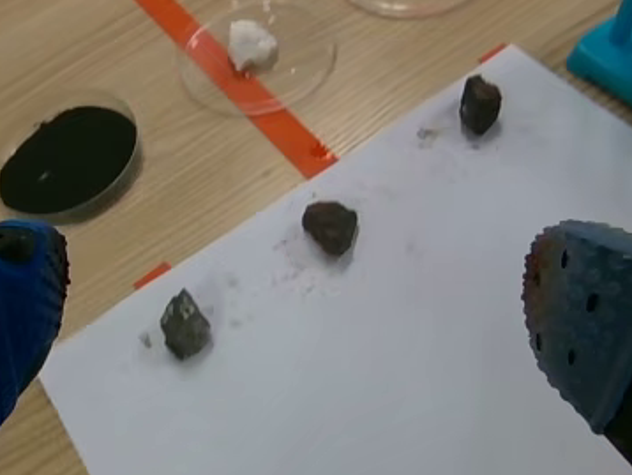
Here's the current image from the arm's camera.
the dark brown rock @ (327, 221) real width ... 2.6 cm
